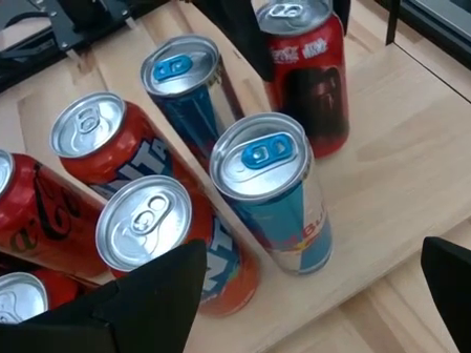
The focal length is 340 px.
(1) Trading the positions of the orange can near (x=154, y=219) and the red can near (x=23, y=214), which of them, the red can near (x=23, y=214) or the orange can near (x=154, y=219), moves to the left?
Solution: the orange can
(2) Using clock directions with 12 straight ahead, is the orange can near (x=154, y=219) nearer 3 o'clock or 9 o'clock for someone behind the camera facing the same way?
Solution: 9 o'clock
